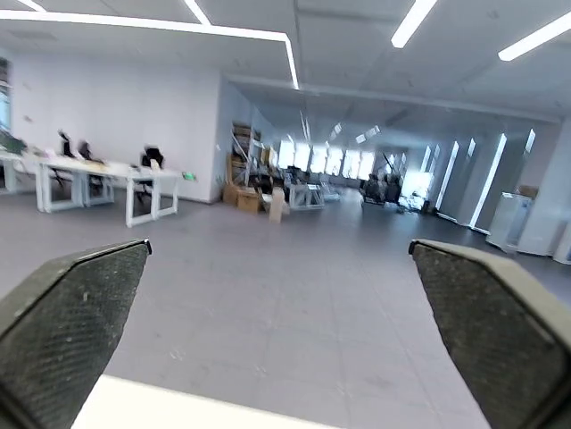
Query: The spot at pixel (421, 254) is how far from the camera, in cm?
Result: 9.3 centimeters.
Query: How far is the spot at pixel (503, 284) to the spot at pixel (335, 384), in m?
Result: 1.556 meters.
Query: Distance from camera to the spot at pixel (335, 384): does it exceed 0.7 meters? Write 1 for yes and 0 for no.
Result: 1
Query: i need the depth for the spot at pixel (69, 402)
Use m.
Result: 0.072 meters.
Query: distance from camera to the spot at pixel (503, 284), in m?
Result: 0.062 meters.
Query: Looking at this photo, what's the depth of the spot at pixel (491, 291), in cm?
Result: 6.5 centimeters.
